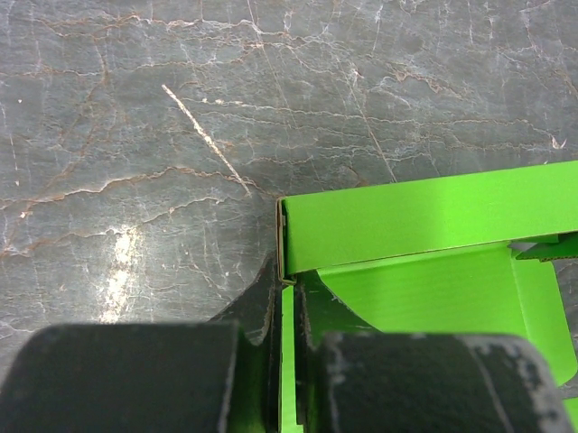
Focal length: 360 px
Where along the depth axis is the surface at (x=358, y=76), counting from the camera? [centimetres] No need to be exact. 20 cm.
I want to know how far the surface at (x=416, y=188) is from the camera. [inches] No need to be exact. 4 in.
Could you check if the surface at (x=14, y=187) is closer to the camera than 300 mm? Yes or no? Yes.
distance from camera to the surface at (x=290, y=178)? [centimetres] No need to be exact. 19 cm.
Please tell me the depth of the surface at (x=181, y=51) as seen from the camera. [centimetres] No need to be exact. 18 cm.
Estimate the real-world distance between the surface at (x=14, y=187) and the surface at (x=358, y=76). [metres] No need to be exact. 0.18 m.
